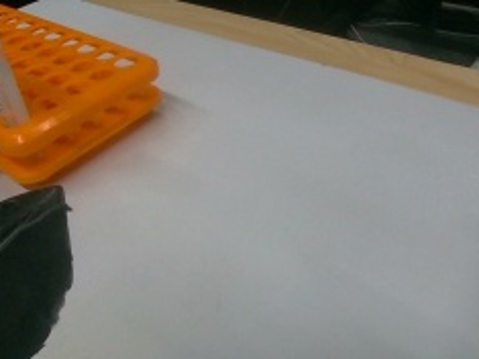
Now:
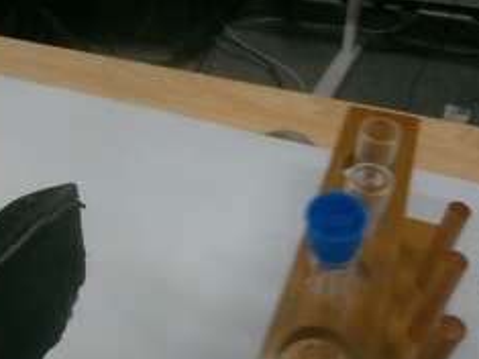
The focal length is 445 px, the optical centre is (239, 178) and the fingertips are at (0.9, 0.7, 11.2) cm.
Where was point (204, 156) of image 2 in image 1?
[431, 124]
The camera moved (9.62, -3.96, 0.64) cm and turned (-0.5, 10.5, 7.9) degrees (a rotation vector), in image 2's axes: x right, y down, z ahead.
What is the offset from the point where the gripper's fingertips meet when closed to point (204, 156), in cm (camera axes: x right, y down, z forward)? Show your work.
Match in image 1: (431, 124)
Lens distortion: small
With the camera's turn undone = (431, 124) rotated by (0.5, -10.5, -7.9) degrees = (332, 104)
Disparity in x = 332 − 204 = 128 px
Pixels from centre = 332 − 239 = 93 px
Depth = (focal length × move right − pixels from centre × move ahead) / disparity = (445 × 9.62 − 93 × 0.64) / 128 = (4280.9 − 59.52) / 128 = 4221.38 / 128 = 33.0 cm
Right of the camera = (x − centre x) × depth / focal length = (204 − 239) × 33.0 / 445 = -2.6 cm
Down from the camera = (y − centre y) × depth / focal length = (156 − 178) × 33.0 / 445 = -1.6 cm
From the fingertips = (right, down, depth) − fingertips = (-2.6, -1.6, 33.0) − (0.9, 0.7, 11.2) = (-3.5, -2.3, 21.8) cm
Between the fingers? no
